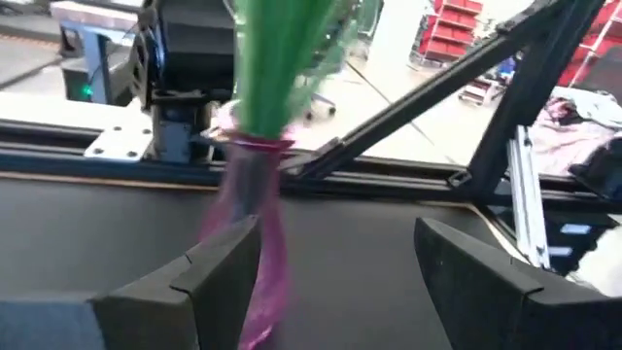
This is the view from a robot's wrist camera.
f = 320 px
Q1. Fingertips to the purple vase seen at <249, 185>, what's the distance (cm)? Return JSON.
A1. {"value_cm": 5.0}

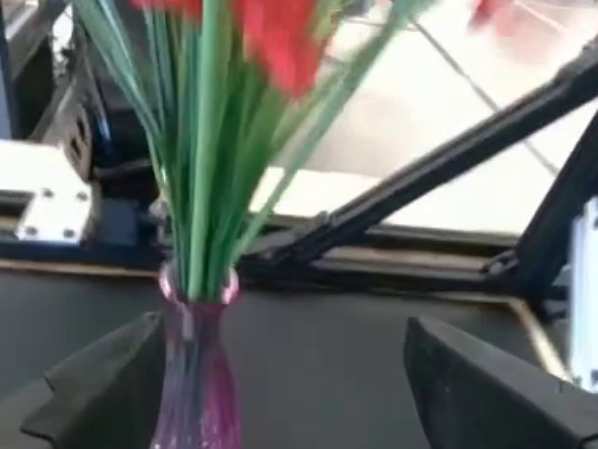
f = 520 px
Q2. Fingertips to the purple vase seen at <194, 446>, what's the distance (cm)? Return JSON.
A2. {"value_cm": 16.8}

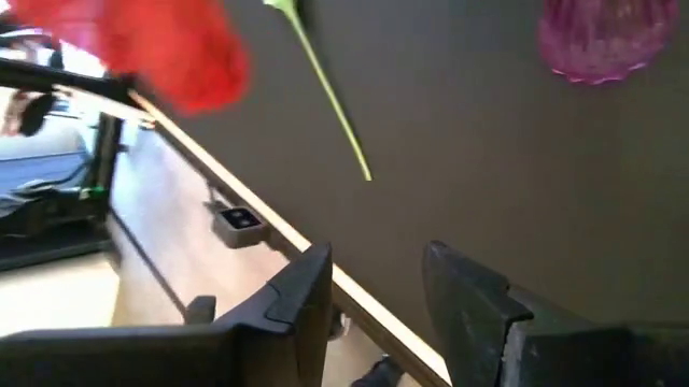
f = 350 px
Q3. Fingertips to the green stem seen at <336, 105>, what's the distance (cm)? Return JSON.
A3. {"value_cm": 27.2}

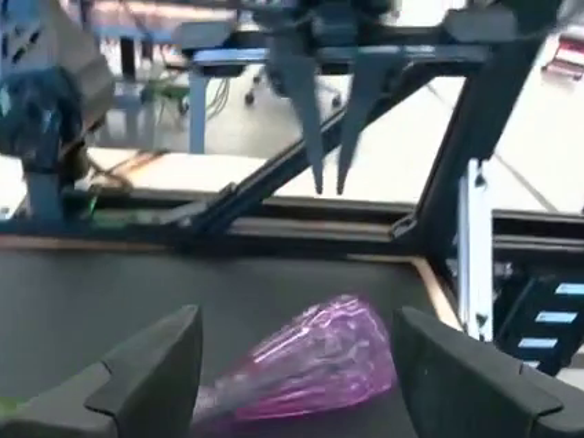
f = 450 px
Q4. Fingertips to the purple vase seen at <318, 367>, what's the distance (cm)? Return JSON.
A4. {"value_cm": 17.8}

